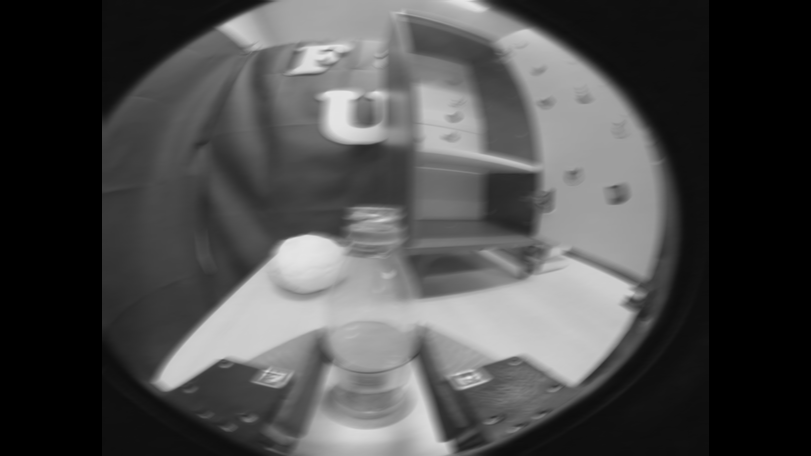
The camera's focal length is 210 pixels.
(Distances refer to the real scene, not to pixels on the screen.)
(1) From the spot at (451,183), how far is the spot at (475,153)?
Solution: 0.270 m.
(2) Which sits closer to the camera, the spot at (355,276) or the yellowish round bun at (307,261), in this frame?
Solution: The spot at (355,276).
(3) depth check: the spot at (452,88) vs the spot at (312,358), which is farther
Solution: The spot at (452,88).
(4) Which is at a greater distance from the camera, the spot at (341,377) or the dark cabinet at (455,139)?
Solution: The dark cabinet at (455,139).
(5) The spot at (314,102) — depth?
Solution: 0.604 m.
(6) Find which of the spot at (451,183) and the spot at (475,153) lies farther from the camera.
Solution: The spot at (451,183).
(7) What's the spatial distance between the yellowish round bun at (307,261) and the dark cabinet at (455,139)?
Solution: 0.645 m.
